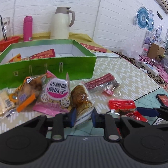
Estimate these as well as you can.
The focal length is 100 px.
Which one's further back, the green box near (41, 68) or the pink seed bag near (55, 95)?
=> the green box
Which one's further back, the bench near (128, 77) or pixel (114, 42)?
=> pixel (114, 42)
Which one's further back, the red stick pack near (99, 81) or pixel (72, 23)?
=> pixel (72, 23)
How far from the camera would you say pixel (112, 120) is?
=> 0.085 meters
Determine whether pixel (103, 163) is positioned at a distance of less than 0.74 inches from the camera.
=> nope
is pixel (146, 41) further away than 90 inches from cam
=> nope
